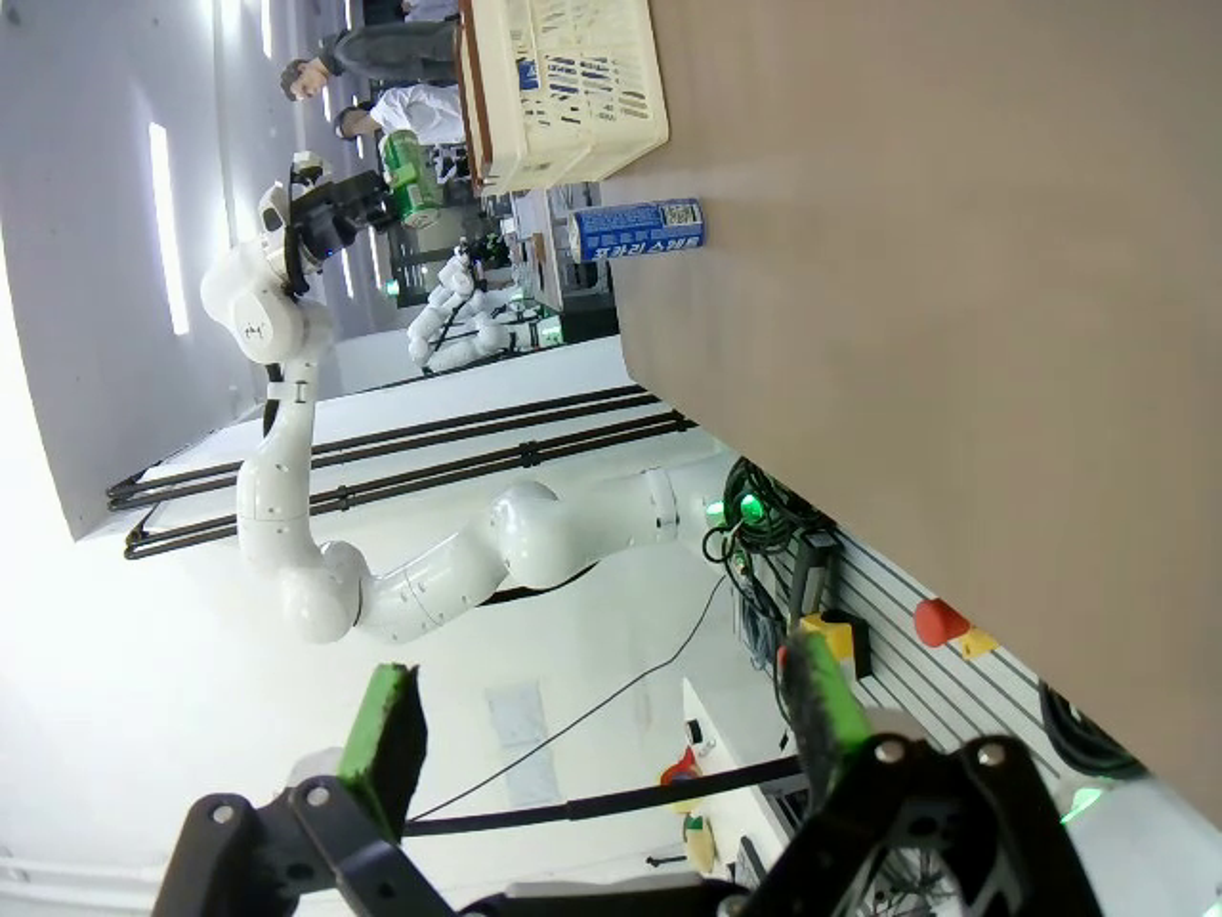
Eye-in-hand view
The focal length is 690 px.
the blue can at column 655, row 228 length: 139 mm.
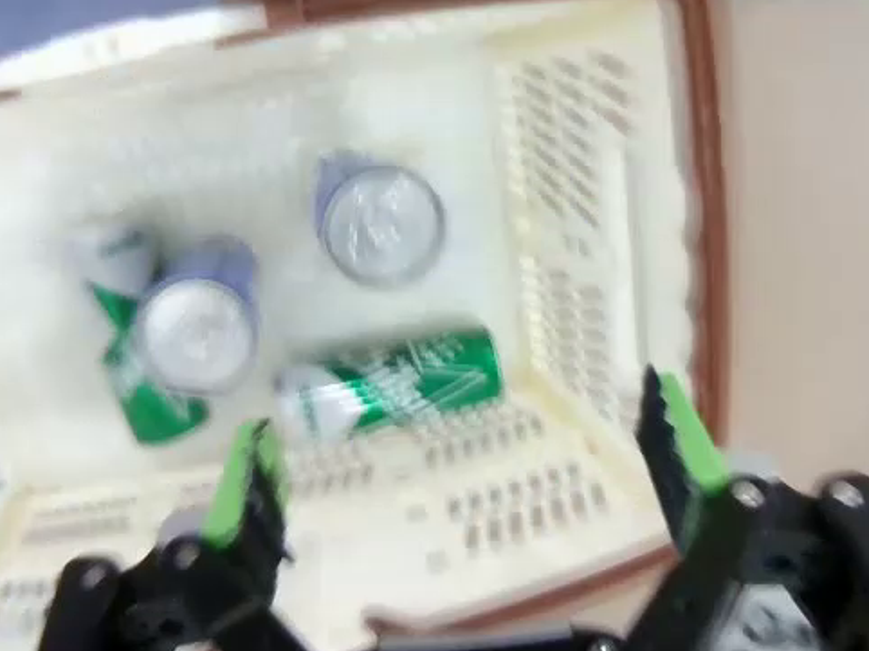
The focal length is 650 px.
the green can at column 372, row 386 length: 133 mm.
